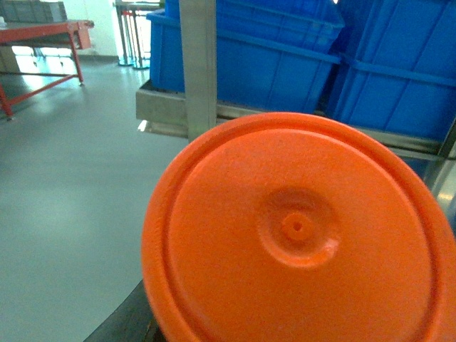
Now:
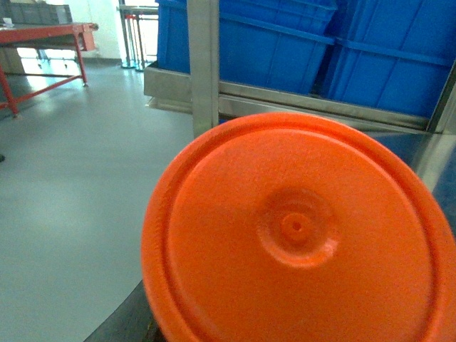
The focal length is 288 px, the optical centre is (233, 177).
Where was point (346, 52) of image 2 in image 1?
[354, 73]
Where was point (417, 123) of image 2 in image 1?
[429, 147]
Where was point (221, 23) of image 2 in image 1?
[219, 40]
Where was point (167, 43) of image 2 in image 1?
[160, 62]
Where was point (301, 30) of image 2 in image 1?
[305, 49]
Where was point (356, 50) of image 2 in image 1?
[365, 72]
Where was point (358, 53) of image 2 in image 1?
[367, 75]
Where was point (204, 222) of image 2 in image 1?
moved
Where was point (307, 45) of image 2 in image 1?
[311, 64]
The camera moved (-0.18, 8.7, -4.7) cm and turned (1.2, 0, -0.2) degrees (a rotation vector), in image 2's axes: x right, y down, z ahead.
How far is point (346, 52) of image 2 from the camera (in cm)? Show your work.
In image 1: (354, 73)
Lens distortion: small
With the camera's turn undone = (354, 73) rotated by (-1.2, 0, 0.2) degrees = (353, 80)
Disparity in y = 80 - 52 = 28 px
Pixels from centre = 80 - 177 = -97 px
Depth = (focal length * move down - pixels from centre * move ahead) / disparity = (288 * 8.7 - (-97) * (-4.7)) / 28 = (2505.6 - 455.9) / 28 = 2049.7 / 28 = 73.2 cm
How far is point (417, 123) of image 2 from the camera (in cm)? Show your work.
In image 1: (429, 147)
Lens distortion: small
With the camera's turn undone = (429, 147) rotated by (-1.2, 0, 0.2) degrees = (429, 154)
Disparity in y = 154 - 123 = 31 px
Pixels from centre = 154 - 177 = -23 px
Depth = (focal length * move down - pixels from centre * move ahead) / disparity = (288 * 8.7 - (-23) * (-4.7)) / 31 = (2505.6 - 108.1) / 31 = 2397.5 / 31 = 77.3 cm
